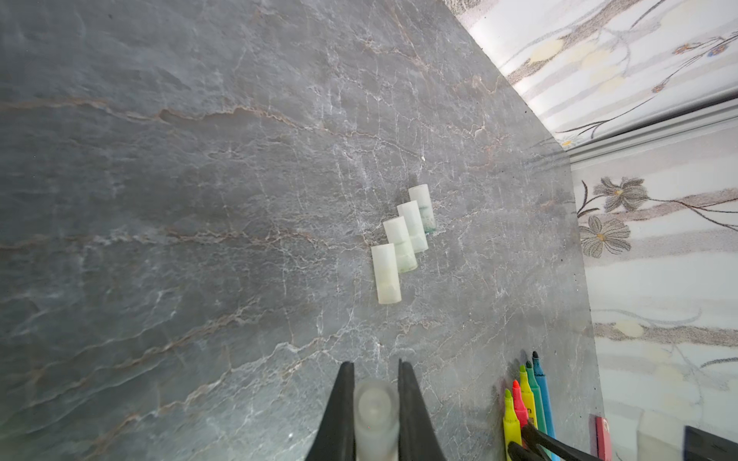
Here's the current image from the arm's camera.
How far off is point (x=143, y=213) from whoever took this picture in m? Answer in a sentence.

Point (x=143, y=213) lies at roughly 0.100 m from the camera.

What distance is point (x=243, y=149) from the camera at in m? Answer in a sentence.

The distance between the lens and point (x=243, y=149) is 0.128 m.

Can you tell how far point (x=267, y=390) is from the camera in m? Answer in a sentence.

From the lens, point (x=267, y=390) is about 0.121 m away.

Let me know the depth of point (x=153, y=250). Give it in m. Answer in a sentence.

In this image, the depth of point (x=153, y=250) is roughly 0.100 m.

